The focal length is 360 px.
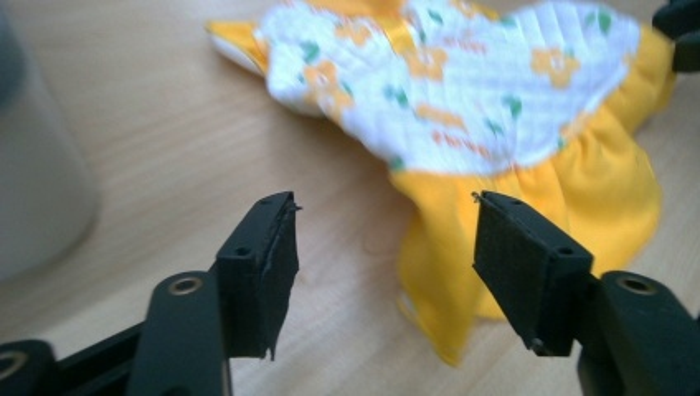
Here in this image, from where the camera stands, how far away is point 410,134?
0.570 feet

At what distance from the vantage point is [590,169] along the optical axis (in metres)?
0.19

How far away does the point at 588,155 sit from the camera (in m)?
0.20

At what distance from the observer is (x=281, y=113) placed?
225 millimetres

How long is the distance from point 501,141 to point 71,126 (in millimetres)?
235

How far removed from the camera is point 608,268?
0.19 meters

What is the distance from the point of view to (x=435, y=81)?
20.5 centimetres

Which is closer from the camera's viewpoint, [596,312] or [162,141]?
[596,312]

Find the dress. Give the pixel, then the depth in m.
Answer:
[496,91], 0.203 m

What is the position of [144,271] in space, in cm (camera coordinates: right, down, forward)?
(-9.1, 3.2, 15.8)

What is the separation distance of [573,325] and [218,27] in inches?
10.52

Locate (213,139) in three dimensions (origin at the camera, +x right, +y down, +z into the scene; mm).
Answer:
(-79, -34, 206)

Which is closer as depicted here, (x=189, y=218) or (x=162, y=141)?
(x=189, y=218)

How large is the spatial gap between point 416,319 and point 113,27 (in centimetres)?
28.1

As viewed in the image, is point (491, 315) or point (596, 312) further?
point (491, 315)

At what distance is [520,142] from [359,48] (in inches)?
4.59

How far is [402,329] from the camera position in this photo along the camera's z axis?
0.519 feet

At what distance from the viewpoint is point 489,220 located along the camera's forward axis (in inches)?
3.64
